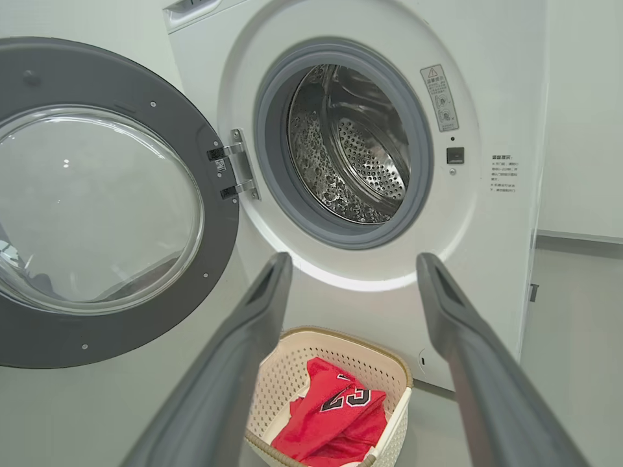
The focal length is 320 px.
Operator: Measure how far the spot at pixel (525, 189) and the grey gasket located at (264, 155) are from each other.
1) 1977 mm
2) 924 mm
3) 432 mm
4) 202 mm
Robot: 3)
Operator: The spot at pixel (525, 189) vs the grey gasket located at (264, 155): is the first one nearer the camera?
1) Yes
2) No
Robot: 1)
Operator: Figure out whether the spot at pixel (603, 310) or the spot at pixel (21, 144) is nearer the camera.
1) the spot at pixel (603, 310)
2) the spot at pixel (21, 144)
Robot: 2)
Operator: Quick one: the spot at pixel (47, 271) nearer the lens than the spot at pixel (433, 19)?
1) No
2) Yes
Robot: 1)
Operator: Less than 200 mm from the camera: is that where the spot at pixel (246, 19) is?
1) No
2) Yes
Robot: 1)
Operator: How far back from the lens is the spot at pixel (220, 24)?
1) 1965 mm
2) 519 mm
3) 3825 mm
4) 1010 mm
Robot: 2)
